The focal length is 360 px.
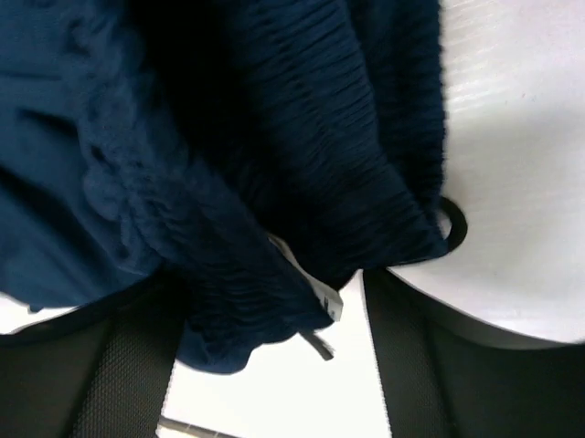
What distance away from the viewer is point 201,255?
0.116m

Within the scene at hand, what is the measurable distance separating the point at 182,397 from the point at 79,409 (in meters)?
0.366

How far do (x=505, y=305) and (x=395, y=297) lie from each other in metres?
0.085

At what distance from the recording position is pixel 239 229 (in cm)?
11.1

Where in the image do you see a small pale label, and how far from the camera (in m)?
[326, 299], 0.133 m

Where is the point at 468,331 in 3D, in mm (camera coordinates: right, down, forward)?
(37, 23, 75)

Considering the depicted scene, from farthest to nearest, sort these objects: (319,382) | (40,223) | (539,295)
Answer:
(319,382)
(40,223)
(539,295)

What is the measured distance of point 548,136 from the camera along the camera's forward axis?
4.45 inches

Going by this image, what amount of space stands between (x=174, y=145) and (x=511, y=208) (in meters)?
0.119

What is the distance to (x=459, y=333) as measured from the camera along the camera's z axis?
0.073 m

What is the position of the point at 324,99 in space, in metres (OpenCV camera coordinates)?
(0.010, -0.038, 0.107)

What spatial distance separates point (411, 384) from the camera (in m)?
0.089

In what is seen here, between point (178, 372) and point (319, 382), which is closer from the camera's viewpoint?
point (319, 382)

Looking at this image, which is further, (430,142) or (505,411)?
(430,142)

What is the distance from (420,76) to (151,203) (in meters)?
0.093

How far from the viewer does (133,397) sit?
0.094m

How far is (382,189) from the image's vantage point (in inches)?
4.69

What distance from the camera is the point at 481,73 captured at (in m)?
0.110
